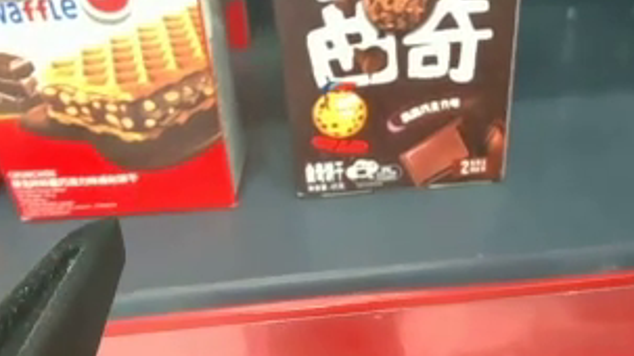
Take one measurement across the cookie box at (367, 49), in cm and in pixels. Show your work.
Real span ≈ 8.8 cm
Opposite edges: (285, 49), (515, 49)
Span in pixels = 515 - 285 = 230 px
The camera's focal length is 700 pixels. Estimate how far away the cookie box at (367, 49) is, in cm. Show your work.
Distance = focal length · real span / span in pixels = 700 · 8.8 / 230 = 26.8 cm
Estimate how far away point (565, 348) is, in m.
0.264
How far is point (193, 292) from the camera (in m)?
0.260
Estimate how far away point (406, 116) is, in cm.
28.1
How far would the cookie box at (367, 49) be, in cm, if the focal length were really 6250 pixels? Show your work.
Distance = focal length · real span / span in pixels = 6250 · 8.8 / 230 = 239.1 cm
